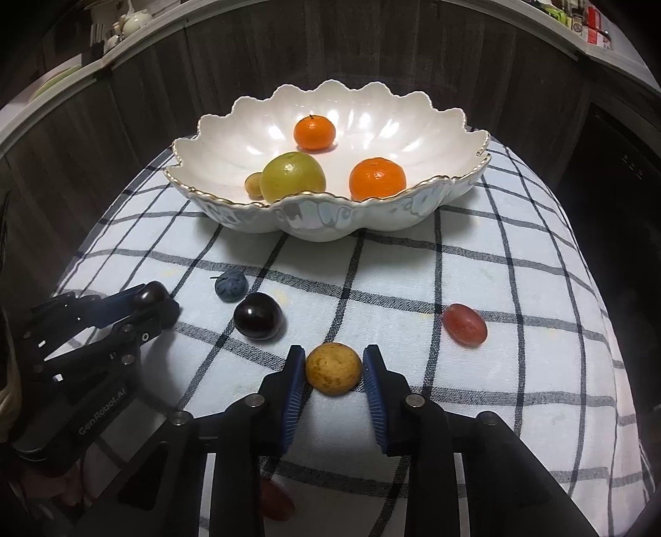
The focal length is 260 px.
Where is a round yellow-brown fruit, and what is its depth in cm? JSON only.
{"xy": [334, 368], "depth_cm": 10.9}
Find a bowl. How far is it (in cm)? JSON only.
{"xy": [441, 157], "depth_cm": 21.3}
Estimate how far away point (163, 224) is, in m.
0.208
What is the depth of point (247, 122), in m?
0.251
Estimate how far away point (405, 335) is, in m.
0.141
